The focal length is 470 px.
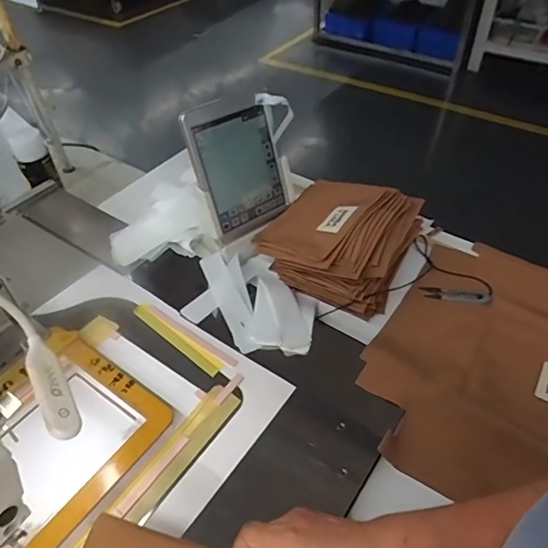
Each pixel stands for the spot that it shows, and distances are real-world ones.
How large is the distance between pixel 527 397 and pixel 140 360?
496 mm

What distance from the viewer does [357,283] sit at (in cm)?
65.7

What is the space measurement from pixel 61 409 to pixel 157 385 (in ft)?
0.63

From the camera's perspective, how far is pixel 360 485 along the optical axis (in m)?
0.51

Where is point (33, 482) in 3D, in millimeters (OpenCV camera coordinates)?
(-267, 231, 523)

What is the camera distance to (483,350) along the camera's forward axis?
2.089 ft

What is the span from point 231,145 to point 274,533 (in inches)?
20.39

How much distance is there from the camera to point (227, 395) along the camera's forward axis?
0.58m

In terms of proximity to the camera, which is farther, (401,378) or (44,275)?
(44,275)

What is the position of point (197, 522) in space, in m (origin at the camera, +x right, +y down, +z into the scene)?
(-0.084, 0.273, 0.518)

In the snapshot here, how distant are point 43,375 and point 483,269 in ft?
2.07

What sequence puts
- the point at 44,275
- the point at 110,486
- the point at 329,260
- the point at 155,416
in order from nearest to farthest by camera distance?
the point at 110,486, the point at 155,416, the point at 329,260, the point at 44,275

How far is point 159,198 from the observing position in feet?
2.80

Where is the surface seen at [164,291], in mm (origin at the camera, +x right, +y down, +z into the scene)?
(-165, 26, 712)

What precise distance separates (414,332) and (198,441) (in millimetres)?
322

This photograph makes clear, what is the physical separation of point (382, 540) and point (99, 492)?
11.69 inches

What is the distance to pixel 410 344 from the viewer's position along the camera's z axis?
63.7 cm

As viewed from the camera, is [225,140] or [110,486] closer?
[110,486]

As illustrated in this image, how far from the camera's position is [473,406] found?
579 millimetres

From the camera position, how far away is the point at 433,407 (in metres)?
0.58

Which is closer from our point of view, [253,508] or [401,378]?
[253,508]

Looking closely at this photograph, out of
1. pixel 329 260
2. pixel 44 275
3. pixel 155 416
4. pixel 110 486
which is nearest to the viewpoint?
pixel 110 486

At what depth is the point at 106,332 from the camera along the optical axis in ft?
2.14
